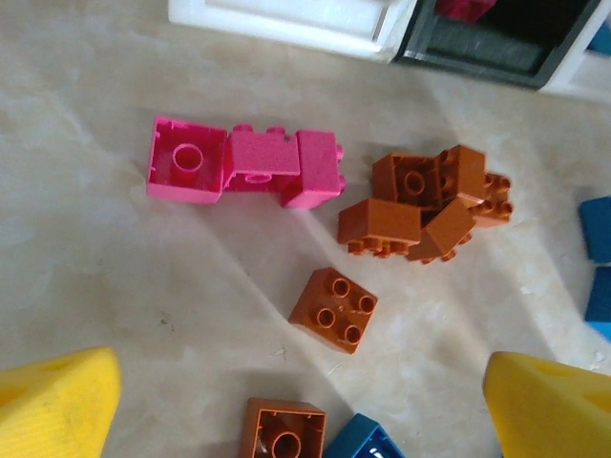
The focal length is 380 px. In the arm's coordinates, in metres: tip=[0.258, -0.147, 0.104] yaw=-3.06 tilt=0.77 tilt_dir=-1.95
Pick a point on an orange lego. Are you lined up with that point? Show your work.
Orange lego: pixel (334, 309)
Spot straight below the gripper: (224, 343)
Gap right in the picture: about 0.048 m
Gap up in the picture: about 0.016 m
Picture right, in the arm's axes = (cos(yaw), sin(yaw)) = (cos(-3.06), sin(-3.06)) = (-0.997, -0.082)
Picture up, in the arm's axes = (-sin(yaw), cos(yaw)) = (0.082, -0.997)
Move = gap right * picture right + gap up * picture up = 0.048 * (-0.997, -0.082) + 0.016 * (0.082, -0.997) = (-0.047, -0.020) m
Goal = tip + move = (0.258, -0.147) + (-0.047, -0.020) = (0.211, -0.167) m
Length of the move = sqrt((-0.047)^2 + (-0.020)^2) = 0.051 m
Lined up (within 0.02 m)? 0.051 >= 0.02, so no
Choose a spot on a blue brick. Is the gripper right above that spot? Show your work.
Blue brick: pixel (595, 212)
Spot straight below the gripper: (224, 343)
Gap right in the picture: about 0.269 m
Gap up in the picture: about 0.088 m
Picture right, in the arm's axes = (cos(yaw), sin(yaw)) = (cos(-3.06), sin(-3.06)) = (-0.997, -0.082)
Picture up, in the arm's axes = (-sin(yaw), cos(yaw)) = (0.082, -0.997)
Move = gap right * picture right + gap up * picture up = 0.269 * (-0.997, -0.082) + 0.088 * (0.082, -0.997) = (-0.261, -0.110) m
Goal = tip + move = (0.258, -0.147) + (-0.261, -0.110) = (-0.003, -0.257) m
Length of the move = sqrt((-0.261)^2 + (-0.110)^2) = 0.283 m
Lined up (within 0.02 m)? 0.283 >= 0.02, so no
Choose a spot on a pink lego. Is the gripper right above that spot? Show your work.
Pink lego: pixel (185, 161)
Spot straight below the gripper: (224, 343)
Gap right in the picture: about -0.025 m
Gap up in the picture: about 0.079 m
Picture right, in the arm's axes = (cos(yaw), sin(yaw)) = (cos(-3.06), sin(-3.06)) = (-0.997, -0.082)
Picture up, in the arm's axes = (-sin(yaw), cos(yaw)) = (0.082, -0.997)
Move = gap right * picture right + gap up * picture up = -0.025 * (-0.997, -0.082) + 0.079 * (0.082, -0.997) = (0.031, -0.077) m
Goal = tip + move = (0.258, -0.147) + (0.031, -0.077) = (0.289, -0.224) m
Length of the move = sqrt(0.031^2 + (-0.077)^2) = 0.083 m
Lined up (within 0.02 m)? 0.083 >= 0.02, so no
